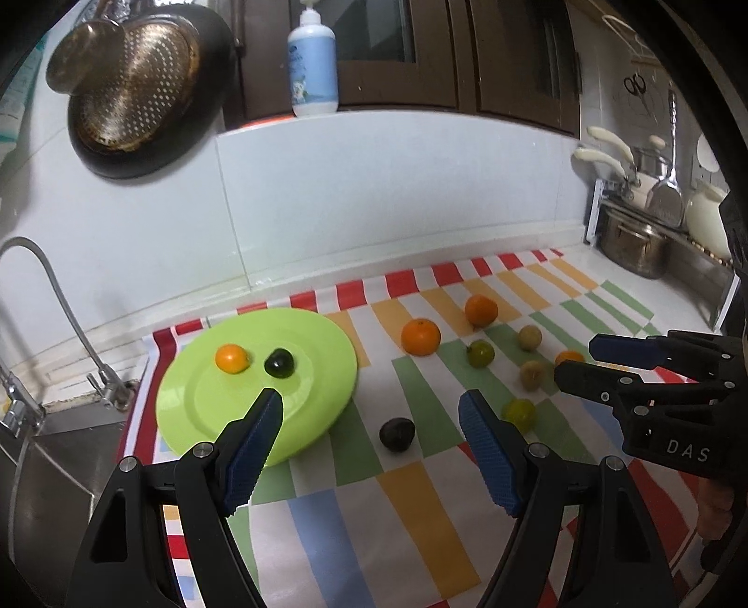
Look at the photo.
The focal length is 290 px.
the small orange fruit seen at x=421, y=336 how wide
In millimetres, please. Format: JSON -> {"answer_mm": 40}
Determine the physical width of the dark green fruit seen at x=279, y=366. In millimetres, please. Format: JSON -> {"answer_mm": 29}
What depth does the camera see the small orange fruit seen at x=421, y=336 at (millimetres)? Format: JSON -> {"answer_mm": 281}
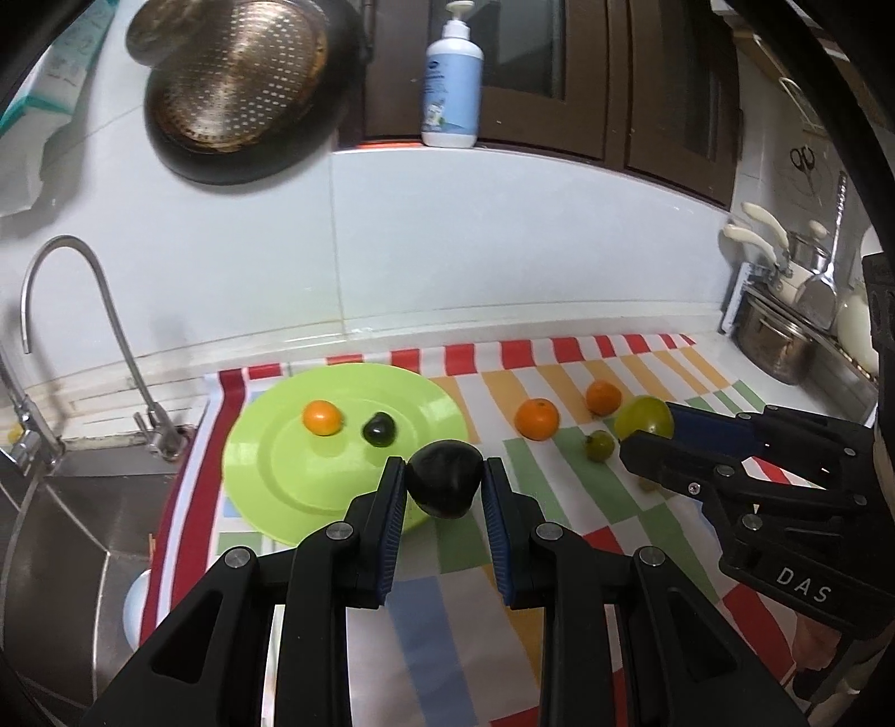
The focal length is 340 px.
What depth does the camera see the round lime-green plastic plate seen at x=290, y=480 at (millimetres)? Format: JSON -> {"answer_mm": 258}
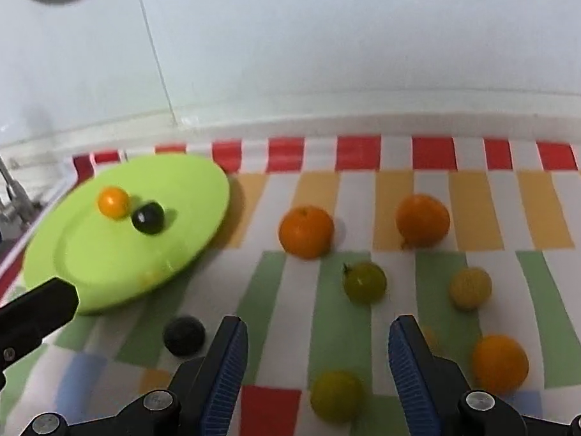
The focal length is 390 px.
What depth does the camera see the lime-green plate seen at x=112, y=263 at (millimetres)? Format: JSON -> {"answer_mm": 308}
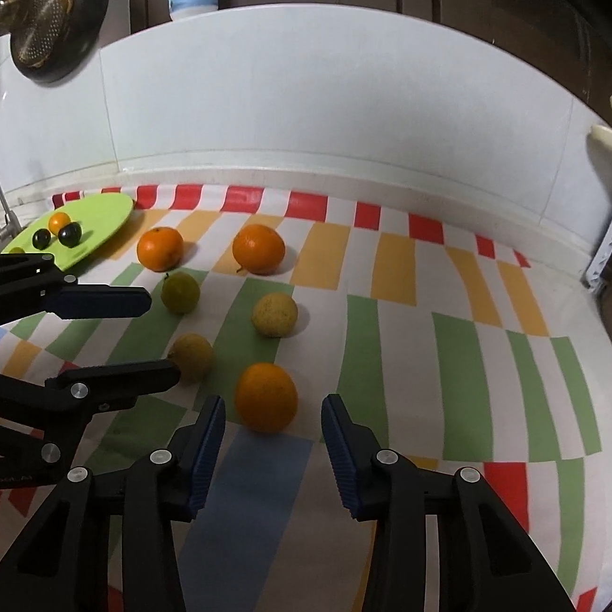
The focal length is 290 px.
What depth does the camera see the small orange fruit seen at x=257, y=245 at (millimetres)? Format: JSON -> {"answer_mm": 206}
